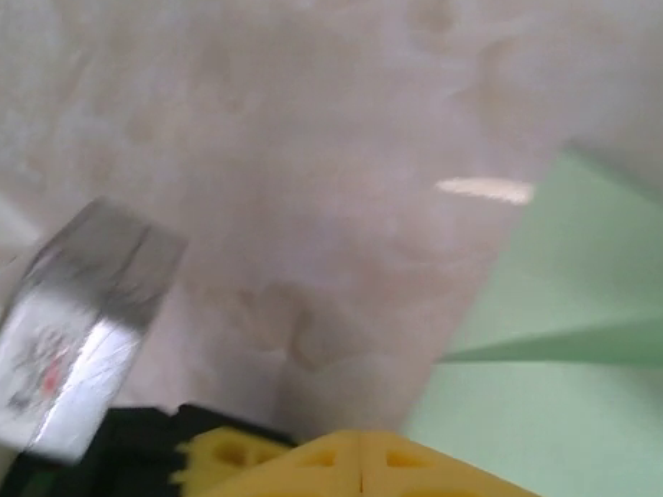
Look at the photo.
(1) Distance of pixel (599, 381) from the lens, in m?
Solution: That's 0.12 m.
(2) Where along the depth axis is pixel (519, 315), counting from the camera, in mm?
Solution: Pixel (519, 315) sits about 134 mm away.
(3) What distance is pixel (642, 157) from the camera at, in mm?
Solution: Close to 113 mm.
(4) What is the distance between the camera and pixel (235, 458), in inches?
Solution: It's about 6 in away.
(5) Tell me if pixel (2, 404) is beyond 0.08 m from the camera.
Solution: Yes.
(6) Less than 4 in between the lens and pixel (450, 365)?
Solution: No.
